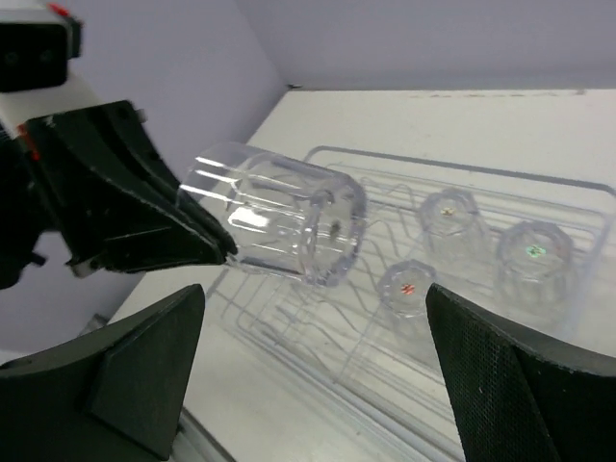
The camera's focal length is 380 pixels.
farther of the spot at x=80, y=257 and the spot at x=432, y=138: spot at x=432, y=138
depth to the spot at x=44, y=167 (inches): 8.3
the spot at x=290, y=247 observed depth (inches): 7.9
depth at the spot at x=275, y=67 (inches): 38.6
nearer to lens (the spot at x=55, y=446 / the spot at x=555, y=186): spot at x=55, y=446
